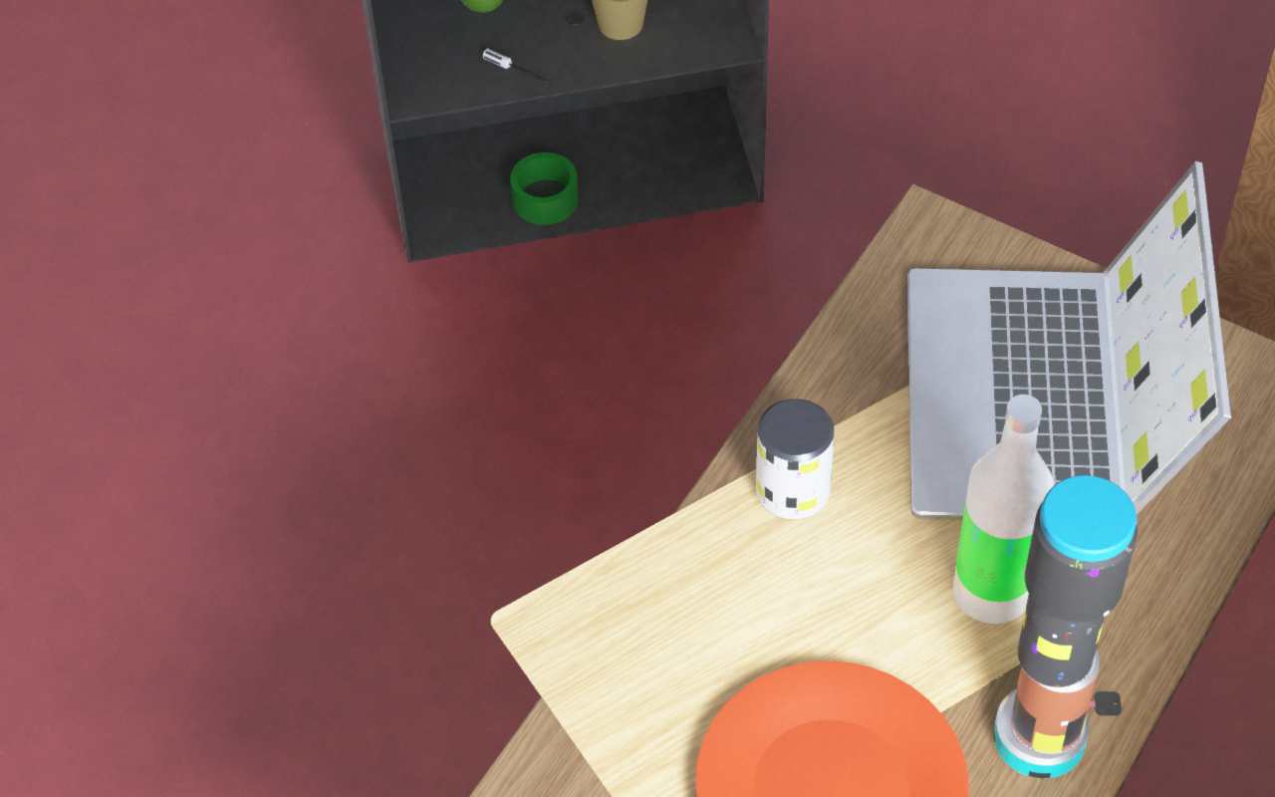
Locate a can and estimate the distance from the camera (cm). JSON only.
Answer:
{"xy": [794, 458], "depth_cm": 233.5}

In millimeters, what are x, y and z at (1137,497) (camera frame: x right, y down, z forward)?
(487, 97, 2381)

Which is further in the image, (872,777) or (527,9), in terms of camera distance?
(527,9)

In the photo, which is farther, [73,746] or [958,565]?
[73,746]

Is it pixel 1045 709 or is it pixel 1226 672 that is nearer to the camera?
pixel 1045 709

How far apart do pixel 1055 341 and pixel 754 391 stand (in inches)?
33.29

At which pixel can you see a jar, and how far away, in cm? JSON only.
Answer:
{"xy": [1081, 549], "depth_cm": 194.0}

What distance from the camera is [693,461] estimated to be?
3261 mm

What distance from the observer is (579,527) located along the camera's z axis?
3204 millimetres

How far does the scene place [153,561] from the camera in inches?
125.55

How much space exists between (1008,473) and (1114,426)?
0.329m

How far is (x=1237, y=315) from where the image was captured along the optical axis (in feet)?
10.663

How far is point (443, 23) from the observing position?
10.960ft

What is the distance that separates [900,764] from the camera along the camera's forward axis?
225.6 cm

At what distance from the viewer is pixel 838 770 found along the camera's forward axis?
2254 millimetres

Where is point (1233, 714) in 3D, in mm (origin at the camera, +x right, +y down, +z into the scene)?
(737, 391, 3018)

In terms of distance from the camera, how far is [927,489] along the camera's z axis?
2425mm

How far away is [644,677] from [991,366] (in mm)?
504

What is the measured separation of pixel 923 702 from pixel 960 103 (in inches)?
61.08
